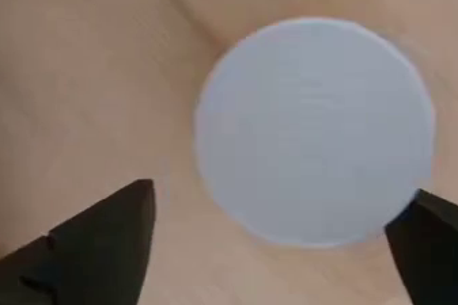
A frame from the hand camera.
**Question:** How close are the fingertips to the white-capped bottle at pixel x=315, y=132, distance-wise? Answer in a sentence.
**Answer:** Measured from the fingertips, the white-capped bottle at pixel x=315, y=132 is 3.4 centimeters away.

